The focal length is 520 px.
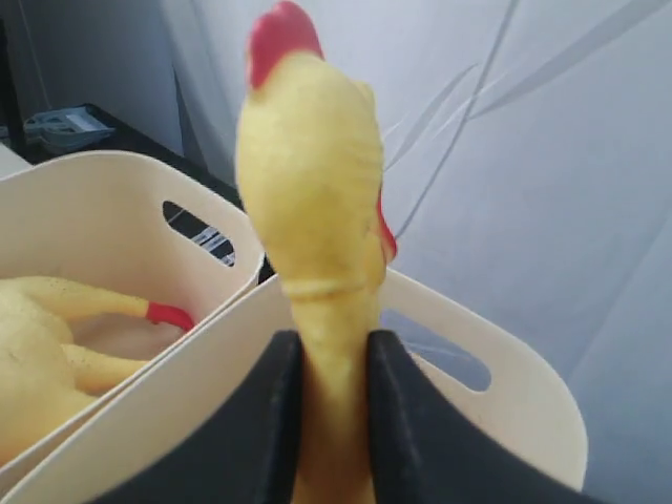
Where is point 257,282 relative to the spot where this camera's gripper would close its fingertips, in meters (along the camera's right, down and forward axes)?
(-0.044, -0.001, 0.179)

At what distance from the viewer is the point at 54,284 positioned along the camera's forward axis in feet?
1.203

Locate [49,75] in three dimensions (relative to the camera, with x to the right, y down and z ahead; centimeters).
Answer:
(-64.7, -35.1, 118.6)

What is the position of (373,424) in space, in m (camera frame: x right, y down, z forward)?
(0.007, 0.037, 0.099)

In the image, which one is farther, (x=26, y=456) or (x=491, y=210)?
(x=491, y=210)

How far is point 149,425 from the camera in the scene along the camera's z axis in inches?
9.41

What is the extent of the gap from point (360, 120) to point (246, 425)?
0.057 metres

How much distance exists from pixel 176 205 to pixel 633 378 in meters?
0.374

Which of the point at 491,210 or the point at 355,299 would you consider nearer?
the point at 355,299

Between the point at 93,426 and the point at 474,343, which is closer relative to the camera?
the point at 93,426

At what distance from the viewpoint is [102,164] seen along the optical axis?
377 millimetres

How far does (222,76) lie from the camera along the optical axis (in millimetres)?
658

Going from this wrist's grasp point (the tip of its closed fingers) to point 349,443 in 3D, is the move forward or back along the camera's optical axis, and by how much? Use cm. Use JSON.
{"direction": "back", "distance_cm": 1.9}

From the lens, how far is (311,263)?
9.7cm

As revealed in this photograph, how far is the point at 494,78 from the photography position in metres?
0.365

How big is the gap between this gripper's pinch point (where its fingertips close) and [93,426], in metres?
0.148

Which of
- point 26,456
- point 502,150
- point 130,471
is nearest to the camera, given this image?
point 26,456

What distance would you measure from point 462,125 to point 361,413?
330 mm

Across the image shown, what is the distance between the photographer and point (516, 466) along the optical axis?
0.220 feet

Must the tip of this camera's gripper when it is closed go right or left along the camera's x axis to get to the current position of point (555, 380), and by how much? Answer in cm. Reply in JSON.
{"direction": "right", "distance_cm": 11.2}

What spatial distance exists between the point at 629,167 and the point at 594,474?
273 mm

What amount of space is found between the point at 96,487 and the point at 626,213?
1.111 ft

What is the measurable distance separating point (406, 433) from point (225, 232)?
29.6 cm

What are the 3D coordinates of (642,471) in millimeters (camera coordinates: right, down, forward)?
(243, 192, 413)

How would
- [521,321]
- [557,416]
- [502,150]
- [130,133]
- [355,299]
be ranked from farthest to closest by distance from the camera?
[130,133], [521,321], [502,150], [557,416], [355,299]

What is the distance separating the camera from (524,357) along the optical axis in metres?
0.277

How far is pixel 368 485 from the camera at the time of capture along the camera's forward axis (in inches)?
4.09
